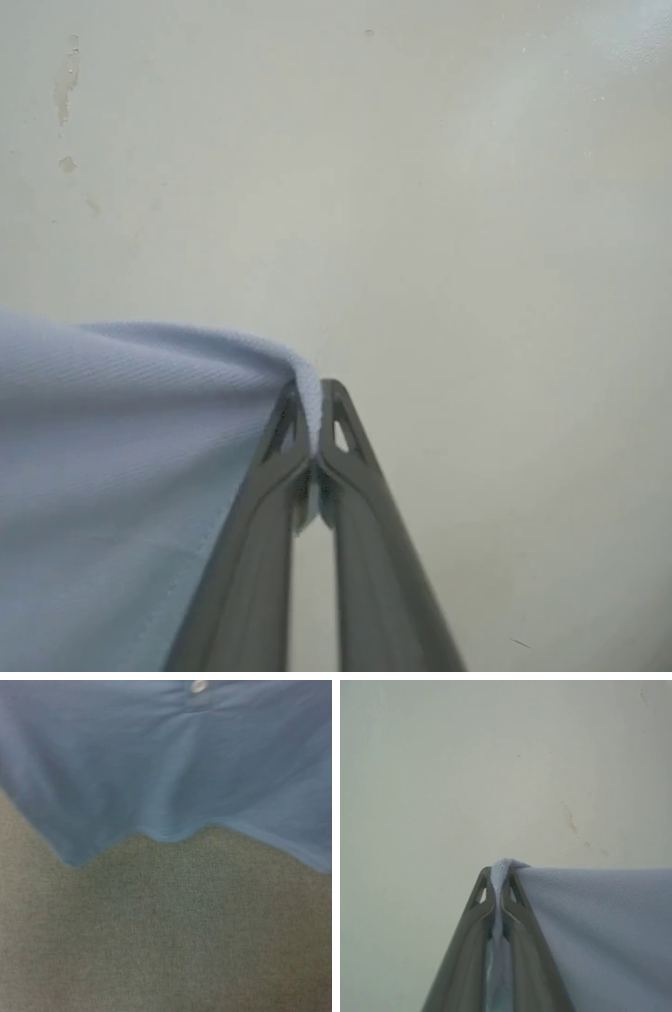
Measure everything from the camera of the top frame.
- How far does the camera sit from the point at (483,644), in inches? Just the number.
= 24
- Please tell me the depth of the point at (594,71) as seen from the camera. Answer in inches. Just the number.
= 20
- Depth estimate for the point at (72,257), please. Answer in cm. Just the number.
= 49
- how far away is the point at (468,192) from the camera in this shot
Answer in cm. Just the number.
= 51
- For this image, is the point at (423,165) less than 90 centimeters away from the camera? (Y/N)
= Y
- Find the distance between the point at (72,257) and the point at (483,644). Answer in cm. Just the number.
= 71
